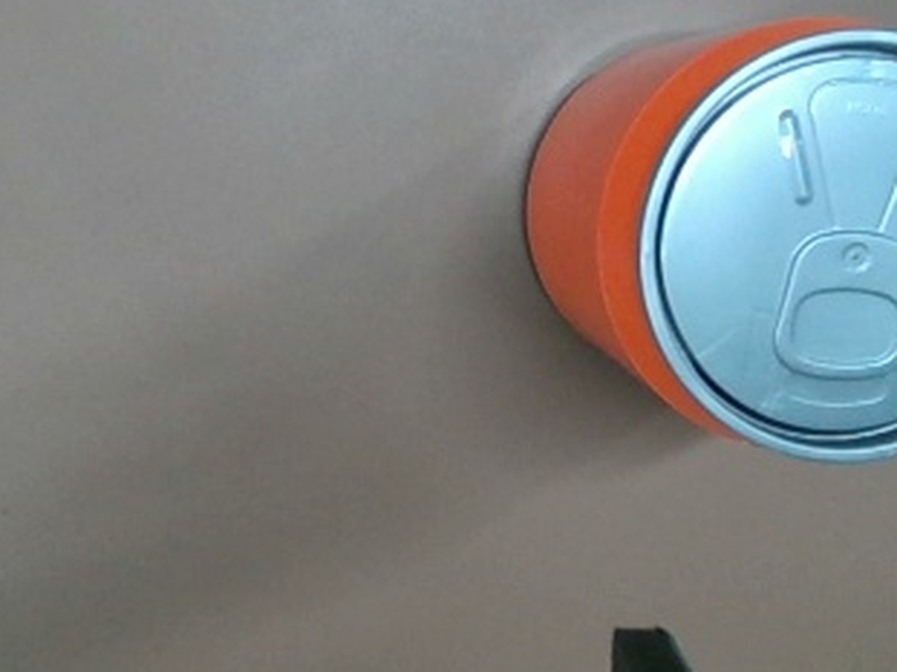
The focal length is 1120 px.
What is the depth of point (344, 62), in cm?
60.9
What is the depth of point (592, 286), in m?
0.487
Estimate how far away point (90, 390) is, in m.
0.631
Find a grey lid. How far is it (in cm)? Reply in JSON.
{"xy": [855, 209], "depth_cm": 42.2}
